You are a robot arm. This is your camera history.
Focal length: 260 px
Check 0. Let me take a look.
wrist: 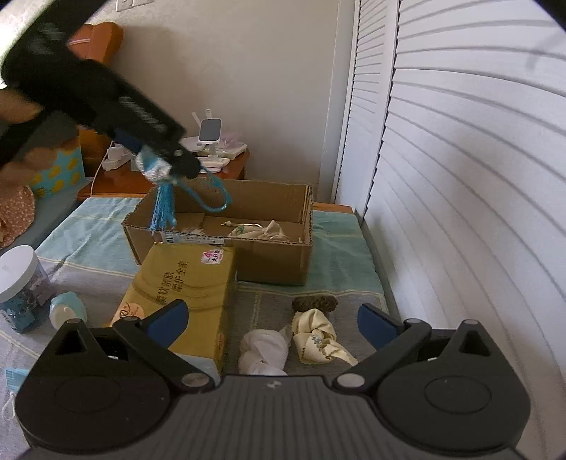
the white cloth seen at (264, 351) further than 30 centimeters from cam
Nope
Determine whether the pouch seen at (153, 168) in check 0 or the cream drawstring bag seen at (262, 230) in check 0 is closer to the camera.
pouch
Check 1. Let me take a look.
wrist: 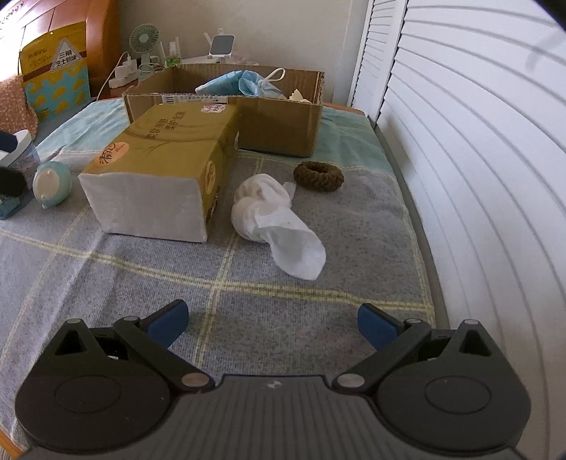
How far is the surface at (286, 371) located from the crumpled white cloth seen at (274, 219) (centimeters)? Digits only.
8.7
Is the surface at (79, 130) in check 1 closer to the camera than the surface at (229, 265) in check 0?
Nope
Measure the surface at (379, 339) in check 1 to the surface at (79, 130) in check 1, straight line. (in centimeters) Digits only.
48.5
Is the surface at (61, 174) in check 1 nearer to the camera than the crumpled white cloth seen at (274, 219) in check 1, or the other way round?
crumpled white cloth seen at (274, 219) in check 1
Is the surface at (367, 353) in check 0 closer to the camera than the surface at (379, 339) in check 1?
Nope
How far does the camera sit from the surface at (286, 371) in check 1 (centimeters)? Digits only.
13.0
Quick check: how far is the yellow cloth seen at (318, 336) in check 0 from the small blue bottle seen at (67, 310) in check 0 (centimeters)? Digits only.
24.9
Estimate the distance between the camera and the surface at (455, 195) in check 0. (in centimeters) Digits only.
19.0
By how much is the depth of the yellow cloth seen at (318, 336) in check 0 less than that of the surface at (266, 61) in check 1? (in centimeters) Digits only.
57.1
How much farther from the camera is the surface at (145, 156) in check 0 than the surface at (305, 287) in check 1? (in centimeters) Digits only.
5.7
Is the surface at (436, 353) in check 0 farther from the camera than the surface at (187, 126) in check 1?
Nope
